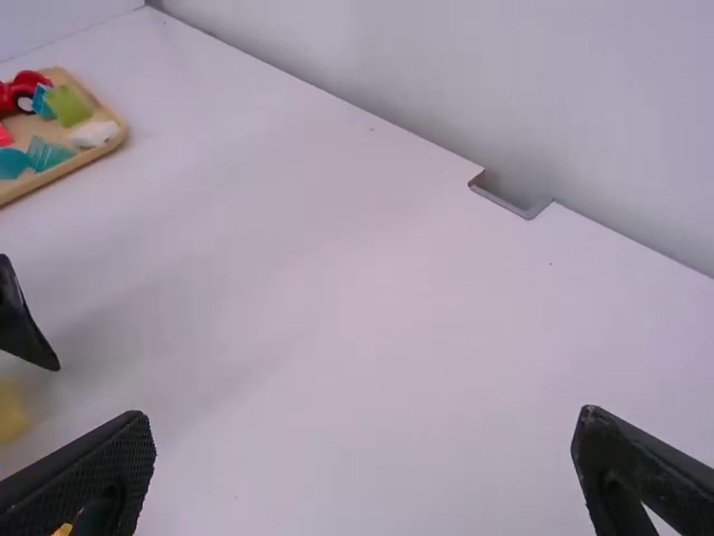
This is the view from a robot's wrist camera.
(1) How far is it from the fingertips to the small yellow block @ (x=12, y=412) (cm)? Digits only.
Solution: 30.0
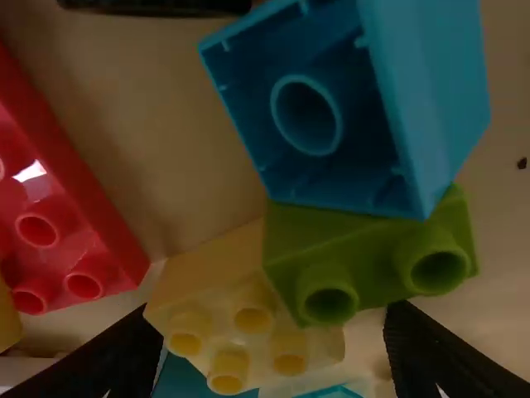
(2) How far is it from the fingertips to the yellow block @ (x=212, y=278) (cm)? Digits only.
Solution: 3.7
